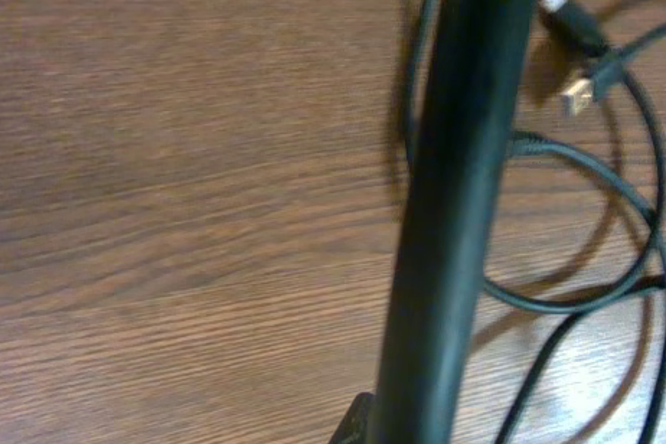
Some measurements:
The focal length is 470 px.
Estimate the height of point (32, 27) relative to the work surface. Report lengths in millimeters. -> about 0 mm
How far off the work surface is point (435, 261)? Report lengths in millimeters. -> about 137 mm
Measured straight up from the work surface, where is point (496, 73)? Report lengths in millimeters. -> about 142 mm
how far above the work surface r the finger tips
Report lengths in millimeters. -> about 91 mm
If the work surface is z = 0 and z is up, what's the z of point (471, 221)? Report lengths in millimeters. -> about 139 mm
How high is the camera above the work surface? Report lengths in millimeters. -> about 183 mm
